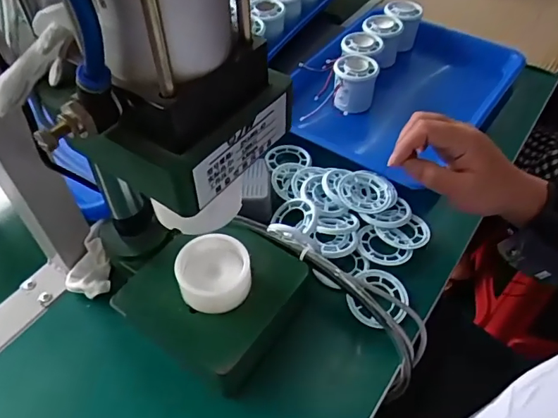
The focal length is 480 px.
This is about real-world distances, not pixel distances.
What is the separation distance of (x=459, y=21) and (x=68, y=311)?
87.8 cm

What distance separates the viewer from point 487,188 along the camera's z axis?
16.32 inches

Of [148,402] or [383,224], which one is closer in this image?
[148,402]

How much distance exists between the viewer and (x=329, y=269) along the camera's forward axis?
438 millimetres

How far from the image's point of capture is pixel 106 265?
0.470 m

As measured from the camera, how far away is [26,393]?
1.333 ft

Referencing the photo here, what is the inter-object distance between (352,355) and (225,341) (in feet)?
0.455

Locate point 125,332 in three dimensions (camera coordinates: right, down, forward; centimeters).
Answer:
(-14.0, 11.2, 43.2)

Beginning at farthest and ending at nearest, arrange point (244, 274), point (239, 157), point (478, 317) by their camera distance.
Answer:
point (478, 317)
point (244, 274)
point (239, 157)

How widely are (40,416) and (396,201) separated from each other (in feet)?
1.321

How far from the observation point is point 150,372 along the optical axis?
0.434 metres

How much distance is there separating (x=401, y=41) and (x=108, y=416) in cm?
63.9

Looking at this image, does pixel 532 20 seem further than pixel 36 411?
Yes

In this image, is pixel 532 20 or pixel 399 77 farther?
pixel 532 20

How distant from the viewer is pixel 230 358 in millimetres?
372

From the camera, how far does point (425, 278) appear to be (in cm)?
46.4

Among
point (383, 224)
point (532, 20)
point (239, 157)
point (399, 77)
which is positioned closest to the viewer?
point (239, 157)

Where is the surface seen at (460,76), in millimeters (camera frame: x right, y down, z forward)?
(288, -211, 755)

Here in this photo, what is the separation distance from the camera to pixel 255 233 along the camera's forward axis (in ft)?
1.472

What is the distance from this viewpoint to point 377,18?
0.717 metres

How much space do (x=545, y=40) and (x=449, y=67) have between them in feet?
1.170

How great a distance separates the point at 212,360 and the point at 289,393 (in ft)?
0.383

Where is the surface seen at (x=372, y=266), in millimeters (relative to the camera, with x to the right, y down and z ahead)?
(92, 57, 471)
